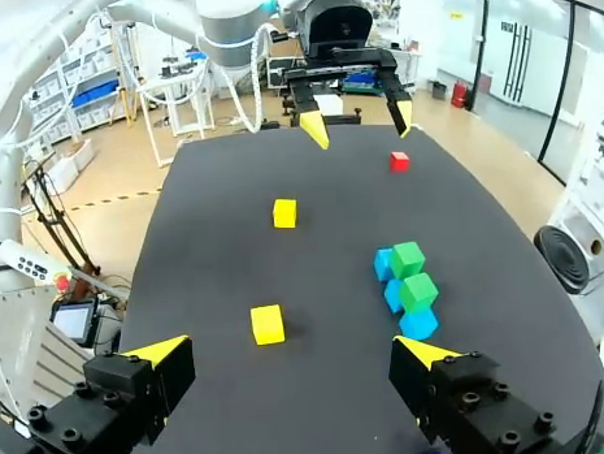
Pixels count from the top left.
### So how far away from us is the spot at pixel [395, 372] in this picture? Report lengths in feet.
0.3

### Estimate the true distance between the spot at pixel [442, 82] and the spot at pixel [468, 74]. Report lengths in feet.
2.3

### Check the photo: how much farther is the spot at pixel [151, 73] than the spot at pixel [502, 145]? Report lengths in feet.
1.9

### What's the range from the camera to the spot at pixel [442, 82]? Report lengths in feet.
13.4

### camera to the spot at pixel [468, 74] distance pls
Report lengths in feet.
11.3

